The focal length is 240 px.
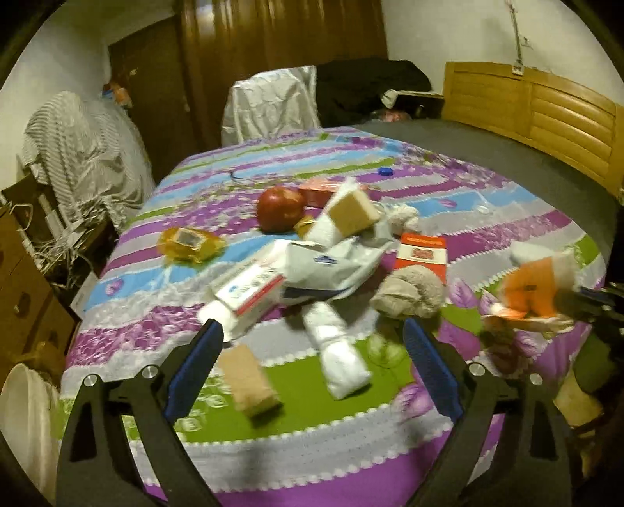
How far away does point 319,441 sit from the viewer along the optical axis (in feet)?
0.415

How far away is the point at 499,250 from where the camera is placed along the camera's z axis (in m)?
0.266

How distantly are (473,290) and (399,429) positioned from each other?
16.5cm

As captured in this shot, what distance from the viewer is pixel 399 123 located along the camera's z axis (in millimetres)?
1234

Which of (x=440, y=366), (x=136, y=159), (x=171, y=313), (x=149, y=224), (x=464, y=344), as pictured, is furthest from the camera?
(x=136, y=159)

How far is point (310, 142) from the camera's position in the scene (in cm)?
92.6

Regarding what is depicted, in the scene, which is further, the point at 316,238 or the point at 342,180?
the point at 342,180

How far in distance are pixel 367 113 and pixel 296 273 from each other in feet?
5.843

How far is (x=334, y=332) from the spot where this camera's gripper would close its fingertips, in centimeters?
5.7

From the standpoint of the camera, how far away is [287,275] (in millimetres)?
191

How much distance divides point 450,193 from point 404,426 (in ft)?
1.478

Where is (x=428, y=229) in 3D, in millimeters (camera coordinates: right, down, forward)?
(168, -43, 324)

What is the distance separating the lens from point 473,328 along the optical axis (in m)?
0.177

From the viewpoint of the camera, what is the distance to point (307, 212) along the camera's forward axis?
0.421 metres

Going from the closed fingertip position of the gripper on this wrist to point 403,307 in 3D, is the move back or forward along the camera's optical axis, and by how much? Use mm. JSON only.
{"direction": "forward", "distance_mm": 47}

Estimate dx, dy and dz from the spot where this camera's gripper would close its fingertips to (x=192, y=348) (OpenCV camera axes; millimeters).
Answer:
(-49, 1, -48)

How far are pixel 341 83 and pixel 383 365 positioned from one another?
6.427 ft

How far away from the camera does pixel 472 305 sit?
0.650ft

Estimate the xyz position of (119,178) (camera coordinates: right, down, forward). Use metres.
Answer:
(-1.234, -0.508, 1.071)

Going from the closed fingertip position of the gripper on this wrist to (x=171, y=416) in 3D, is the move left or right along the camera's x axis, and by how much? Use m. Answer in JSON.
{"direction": "left", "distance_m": 0.045}

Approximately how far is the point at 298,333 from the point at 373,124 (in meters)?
1.456

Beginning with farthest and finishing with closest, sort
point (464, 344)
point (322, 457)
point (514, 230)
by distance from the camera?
point (514, 230)
point (464, 344)
point (322, 457)

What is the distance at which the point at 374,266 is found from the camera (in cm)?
22.7

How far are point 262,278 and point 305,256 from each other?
63 mm

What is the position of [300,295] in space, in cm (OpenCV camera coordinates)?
(-1.3, 3.2, 20.3)

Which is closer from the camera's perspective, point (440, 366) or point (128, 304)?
point (440, 366)

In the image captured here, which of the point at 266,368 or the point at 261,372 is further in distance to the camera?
the point at 266,368
